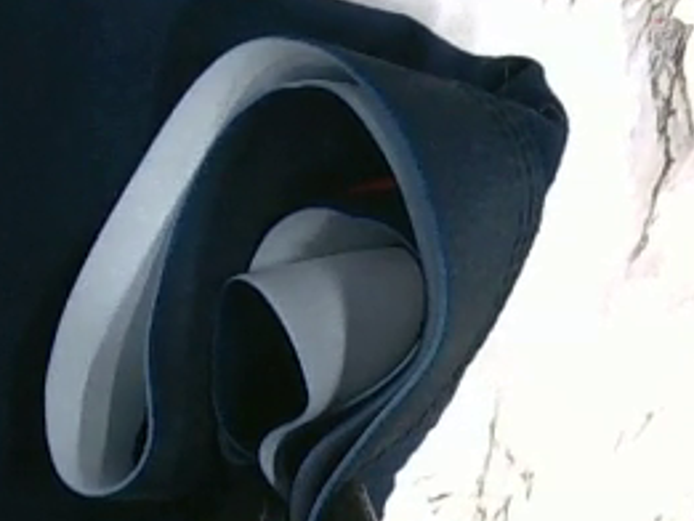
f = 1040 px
The estimated distance from the surface at column 158, row 463 to the surface at column 291, row 275 is 30 mm.
The surface at column 586, row 166 is at a depth of 181 mm.
In the real scene, the surface at column 602, row 152 and the surface at column 586, row 166 are separated by 4 mm, point to point.
From the camera, the surface at column 578, row 453 is more distant than the surface at column 291, row 275 by 84 mm.
distance from the surface at column 67, row 86 to the surface at column 551, row 418 is roughly 115 mm
The offset in depth of the surface at column 602, row 152 relative to the surface at column 158, row 463 is 55 mm.
